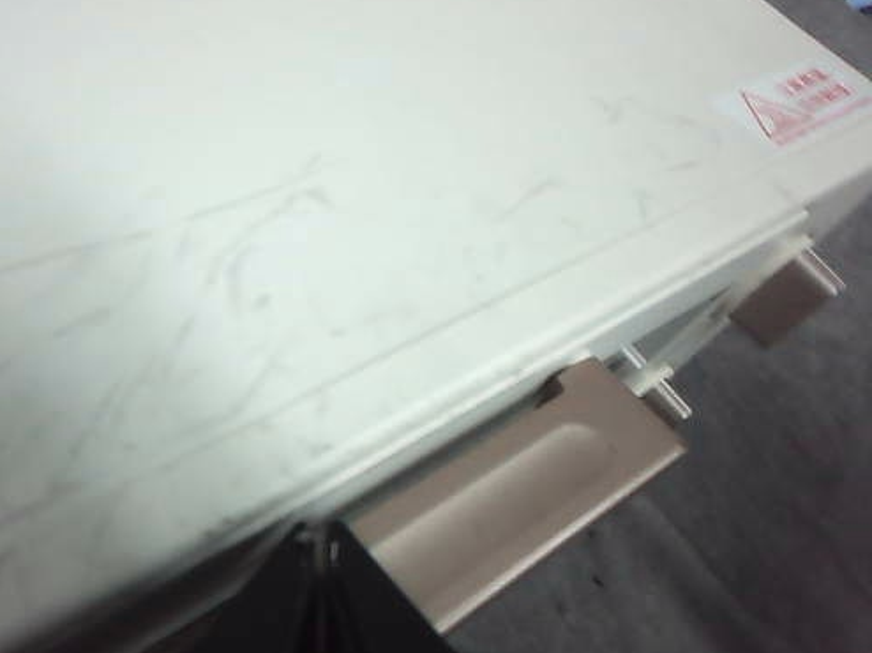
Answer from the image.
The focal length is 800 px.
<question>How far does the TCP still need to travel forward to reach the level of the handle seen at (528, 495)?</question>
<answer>1.0cm</answer>
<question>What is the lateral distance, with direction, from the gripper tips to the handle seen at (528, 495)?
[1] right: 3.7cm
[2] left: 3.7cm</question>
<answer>1</answer>
